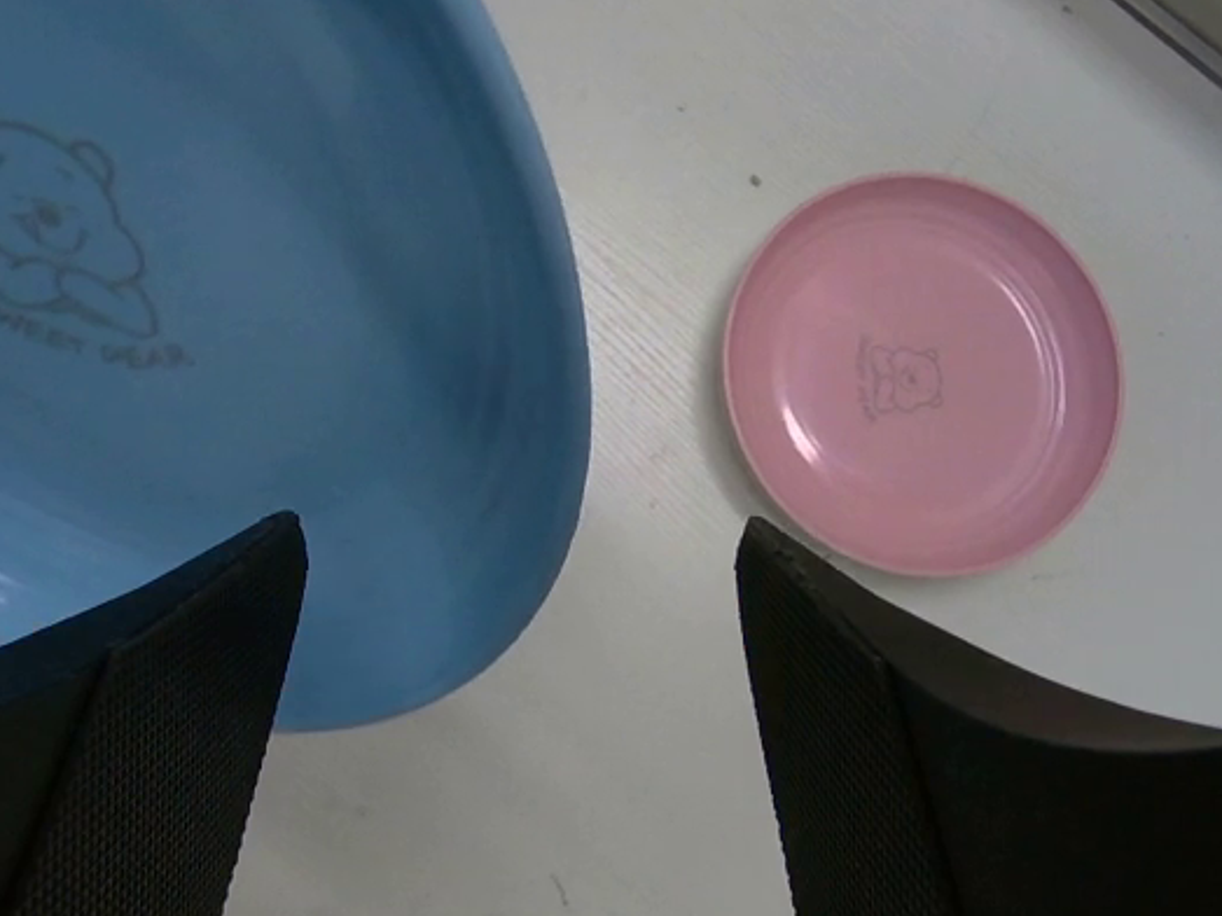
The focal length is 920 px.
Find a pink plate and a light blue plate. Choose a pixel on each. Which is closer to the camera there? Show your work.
Pink plate: pixel (921, 368), depth ≈ 47.7 cm
Light blue plate: pixel (148, 134), depth ≈ 15.0 cm
Depths: 15.0 < 47.7
Closer to the camera: light blue plate
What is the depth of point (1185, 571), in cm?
47.0
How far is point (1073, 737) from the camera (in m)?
0.063
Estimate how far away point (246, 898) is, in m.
0.437
